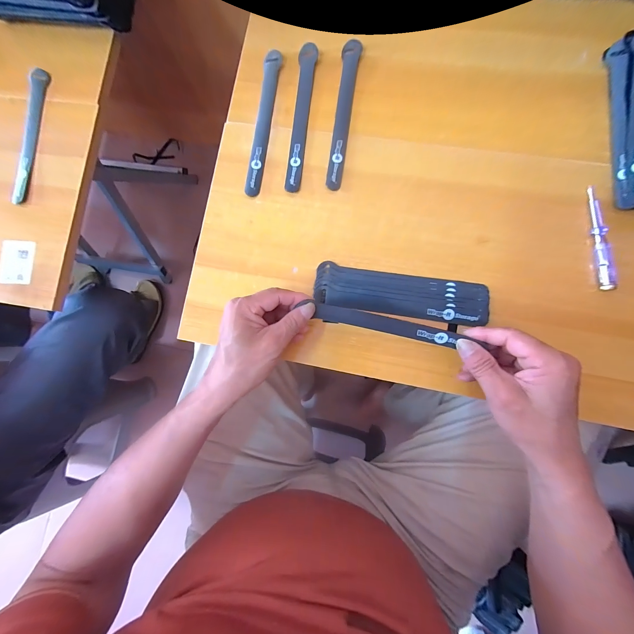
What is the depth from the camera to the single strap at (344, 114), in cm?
34.8
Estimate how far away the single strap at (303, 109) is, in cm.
35.2
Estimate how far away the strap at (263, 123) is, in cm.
35.8
